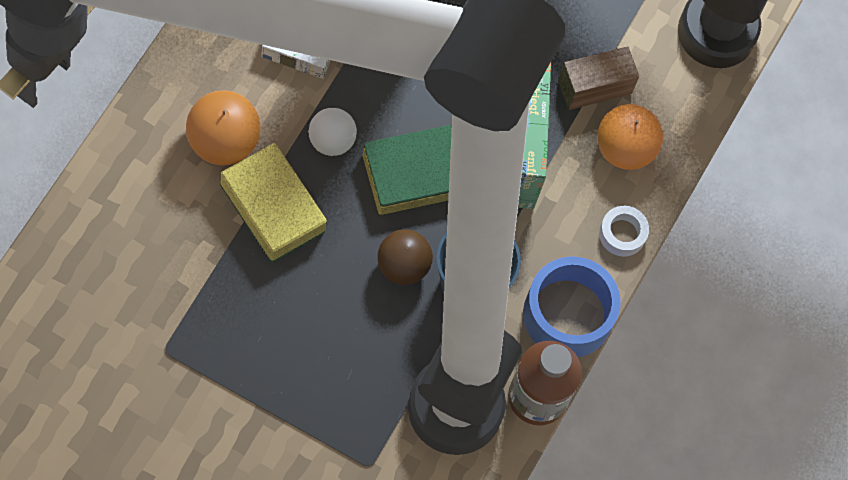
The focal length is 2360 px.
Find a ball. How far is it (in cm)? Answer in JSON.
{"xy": [405, 257], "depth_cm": 238.9}
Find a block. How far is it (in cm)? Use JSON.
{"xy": [598, 78], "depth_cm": 248.9}
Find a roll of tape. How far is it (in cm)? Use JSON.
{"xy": [633, 219], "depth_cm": 247.7}
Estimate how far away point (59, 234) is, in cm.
242.4
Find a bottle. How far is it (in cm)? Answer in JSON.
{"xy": [544, 382], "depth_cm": 230.8}
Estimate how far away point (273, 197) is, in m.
2.420
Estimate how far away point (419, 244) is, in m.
2.397
